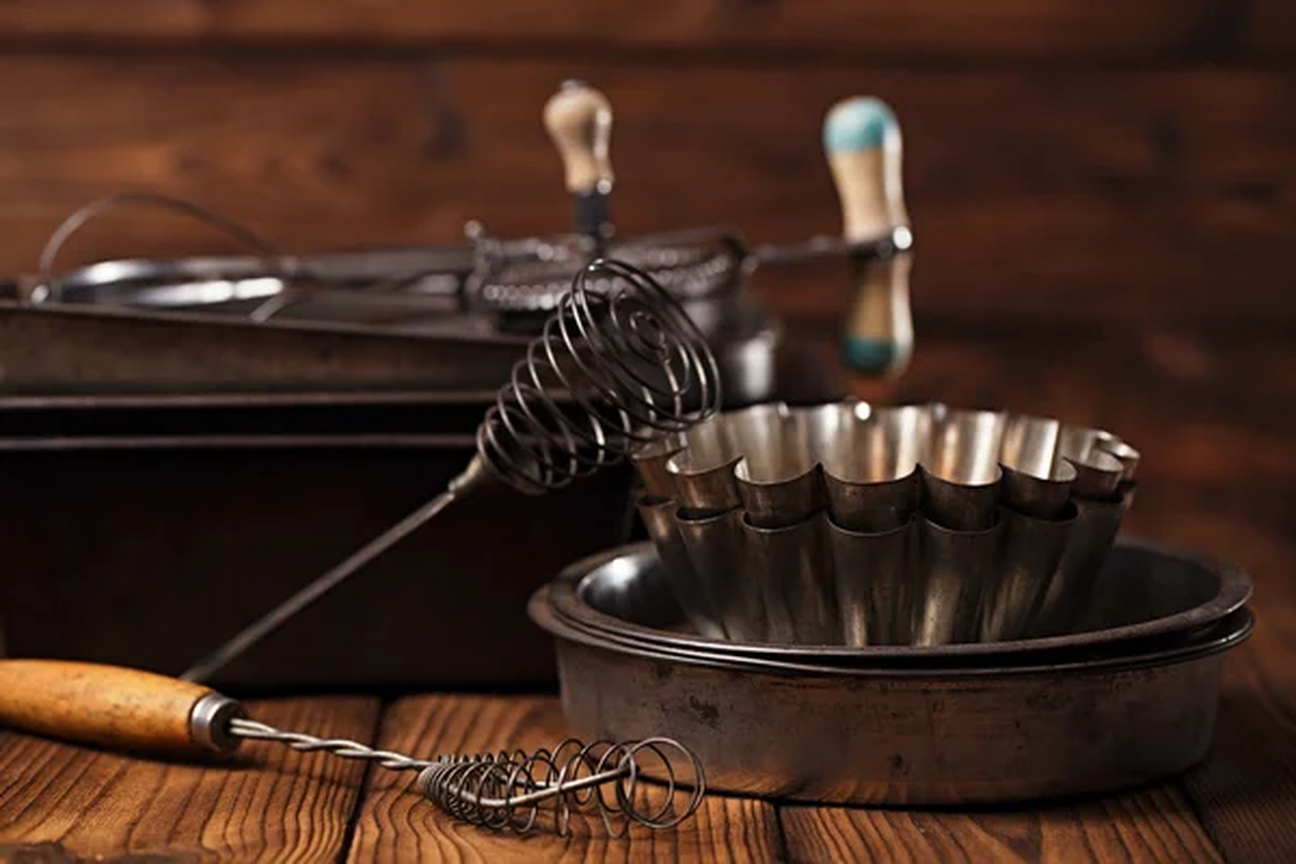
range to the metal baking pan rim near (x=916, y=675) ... 33.6 inches
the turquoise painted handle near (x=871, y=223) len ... 4.2 inches
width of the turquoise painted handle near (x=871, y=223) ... 1.0 inches
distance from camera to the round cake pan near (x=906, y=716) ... 33.9 inches
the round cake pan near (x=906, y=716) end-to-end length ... 7.8 inches
